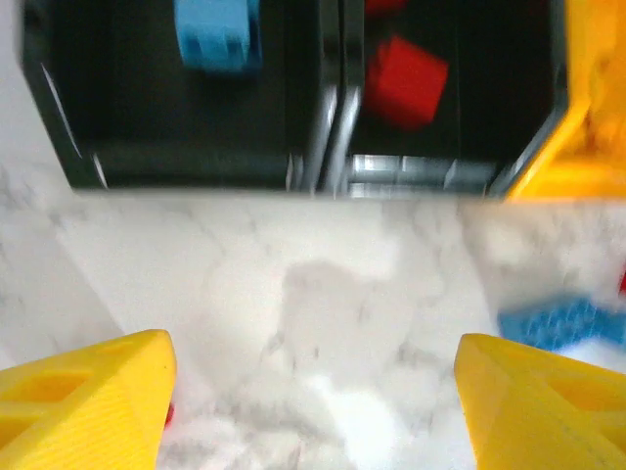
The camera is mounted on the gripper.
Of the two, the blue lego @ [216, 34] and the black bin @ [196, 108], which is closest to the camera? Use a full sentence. From the camera's viewpoint, the closer of the blue lego @ [216, 34] and the black bin @ [196, 108] is the blue lego.
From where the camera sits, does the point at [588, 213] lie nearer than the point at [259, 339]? No.
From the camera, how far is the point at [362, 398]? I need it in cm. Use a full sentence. The scene depth at the point at [362, 398] is 24.4 centimeters.
